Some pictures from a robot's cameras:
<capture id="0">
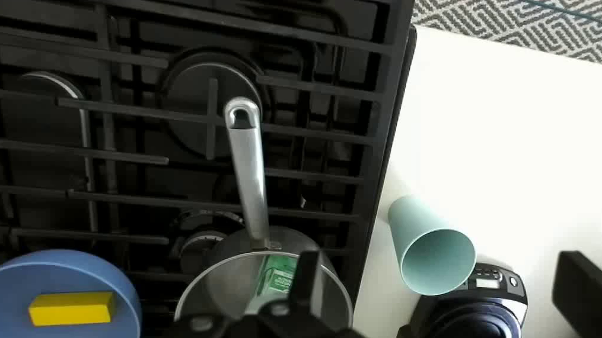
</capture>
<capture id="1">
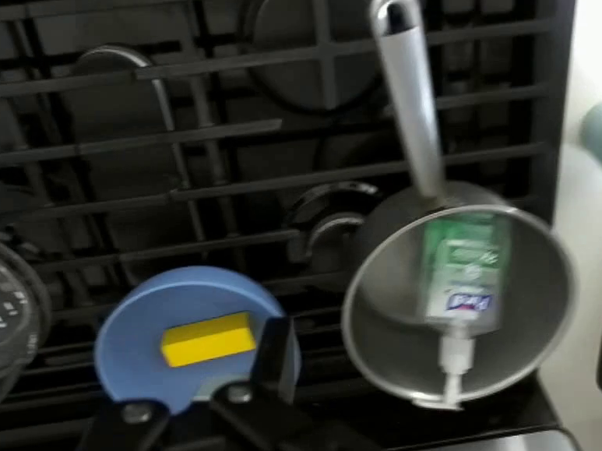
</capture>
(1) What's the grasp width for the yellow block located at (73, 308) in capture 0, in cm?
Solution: 3.8
